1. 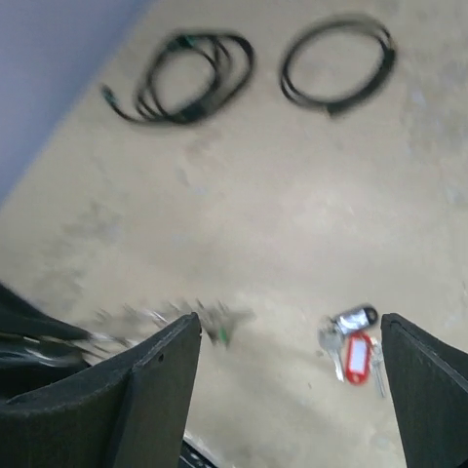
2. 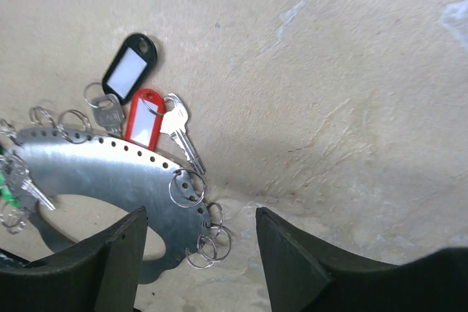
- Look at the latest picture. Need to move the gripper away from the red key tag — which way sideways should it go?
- Right.
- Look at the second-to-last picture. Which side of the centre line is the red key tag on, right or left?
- Right.
